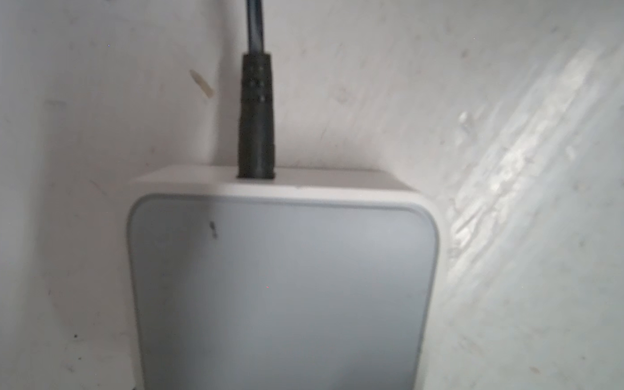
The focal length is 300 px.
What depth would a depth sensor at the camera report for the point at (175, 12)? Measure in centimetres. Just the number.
7.3
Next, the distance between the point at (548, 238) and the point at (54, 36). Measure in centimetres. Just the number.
13.6
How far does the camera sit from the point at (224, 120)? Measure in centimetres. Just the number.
7.8
